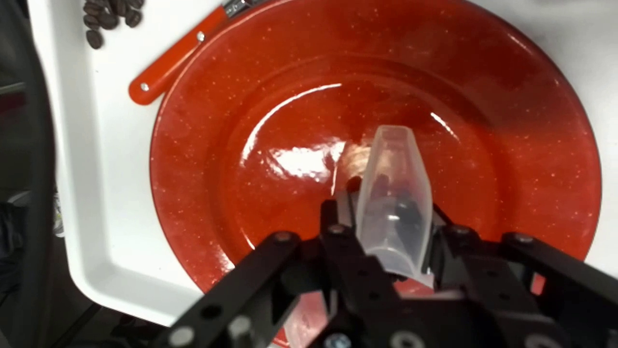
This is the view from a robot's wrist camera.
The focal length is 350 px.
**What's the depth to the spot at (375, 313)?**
0.081 meters

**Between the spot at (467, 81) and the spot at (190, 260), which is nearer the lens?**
the spot at (467, 81)

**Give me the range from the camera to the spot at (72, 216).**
0.266 meters

